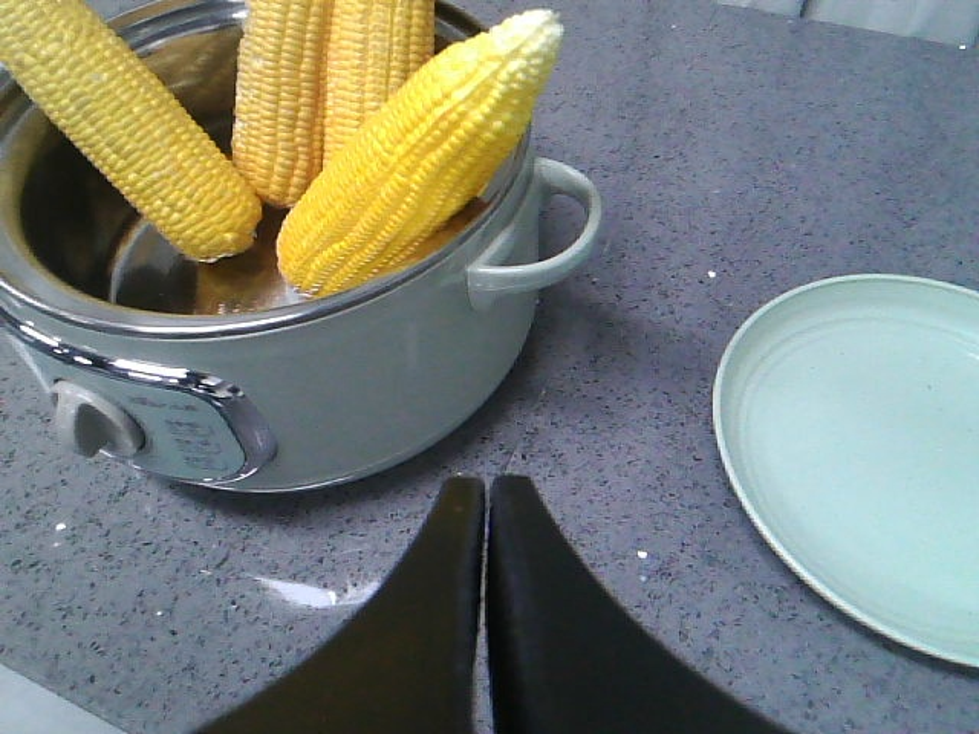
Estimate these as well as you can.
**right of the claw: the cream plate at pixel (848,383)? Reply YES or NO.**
YES

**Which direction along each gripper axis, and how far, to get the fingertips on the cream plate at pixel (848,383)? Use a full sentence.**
In the end effector's own frame, reaching the cream plate at pixel (848,383) takes a move of 7.1 in right, 3.3 in down and 9.6 in forward.

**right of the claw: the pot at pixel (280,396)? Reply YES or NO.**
NO

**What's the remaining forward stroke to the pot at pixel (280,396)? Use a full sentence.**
Along the tool axis, the pot at pixel (280,396) sits beyond the tool tip by 5.9 in.

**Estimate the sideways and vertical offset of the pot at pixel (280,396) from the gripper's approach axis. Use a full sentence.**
In gripper coordinates, pointing the fingers straight at the pot at pixel (280,396) calls for a shift of 2.9 in left and 1.8 in down.

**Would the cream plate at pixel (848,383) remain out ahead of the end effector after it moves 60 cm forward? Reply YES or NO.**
NO

